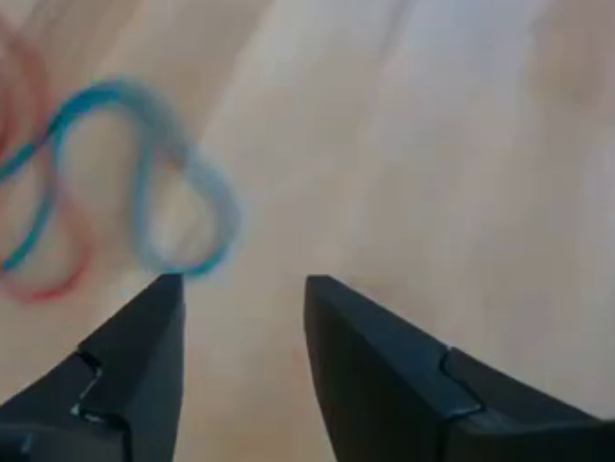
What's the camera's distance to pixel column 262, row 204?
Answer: 182 mm
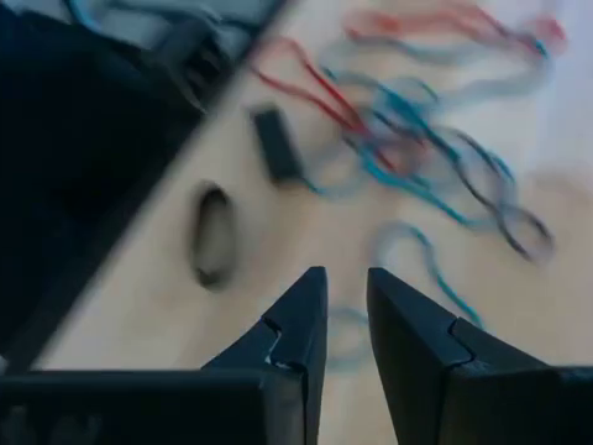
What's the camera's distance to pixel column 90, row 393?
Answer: 35 mm
